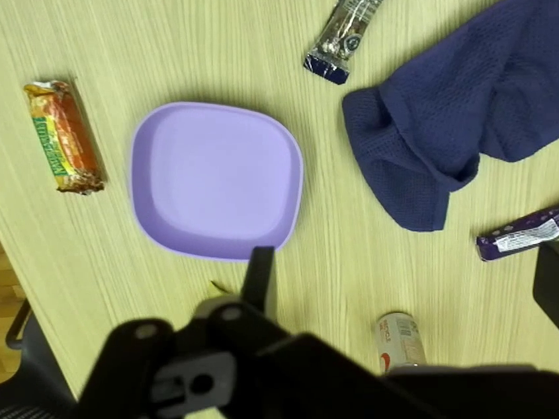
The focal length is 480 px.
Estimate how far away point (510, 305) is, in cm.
63.9
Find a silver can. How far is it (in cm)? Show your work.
Location: (397, 340)
Edges: (377, 344), (419, 335)
Size in the image = sqrt((419 - 377)**2 + (344 - 335)**2) = 43 px
Actual size ~ 5.4 cm
Distance from the camera = focal length * actual size / size in the image = 480 * 5.4 / 43 = 60.3 cm
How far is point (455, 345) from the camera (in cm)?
66.9
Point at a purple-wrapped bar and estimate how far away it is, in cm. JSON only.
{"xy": [547, 224], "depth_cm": 55.8}
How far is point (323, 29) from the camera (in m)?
0.48
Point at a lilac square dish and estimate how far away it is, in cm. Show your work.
Location: (215, 172)
Edges: (130, 172), (301, 191)
Size in the image = sqrt((301 - 130)**2 + (191 - 172)**2) = 172 px
Actual size ~ 18.7 cm
Distance from the camera = focal length * actual size / size in the image = 480 * 18.7 / 172 = 52.2 cm
